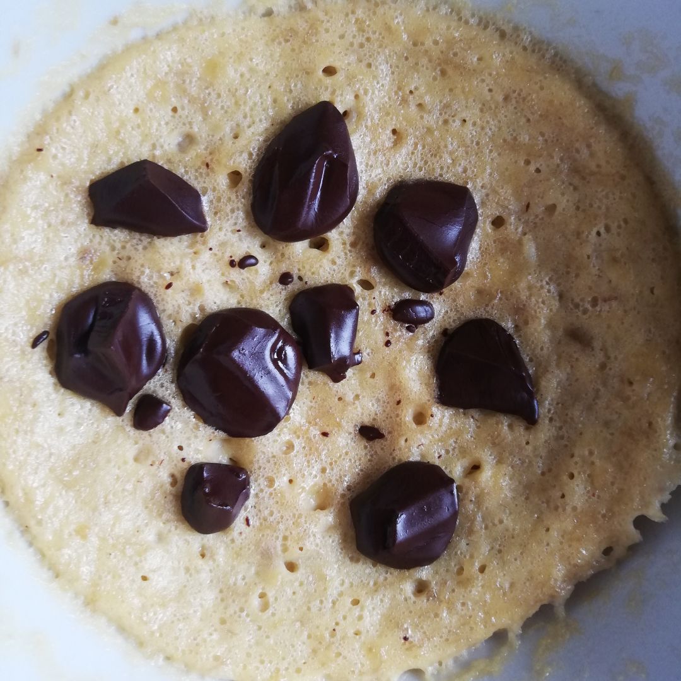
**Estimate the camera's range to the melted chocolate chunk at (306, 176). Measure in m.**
Approximately 0.160m.

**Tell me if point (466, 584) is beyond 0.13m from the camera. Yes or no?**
yes

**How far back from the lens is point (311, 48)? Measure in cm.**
I'd say 17.0cm.

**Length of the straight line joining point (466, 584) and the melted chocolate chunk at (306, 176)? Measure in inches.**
Just about 2.7in.

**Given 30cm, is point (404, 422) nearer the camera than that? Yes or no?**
yes

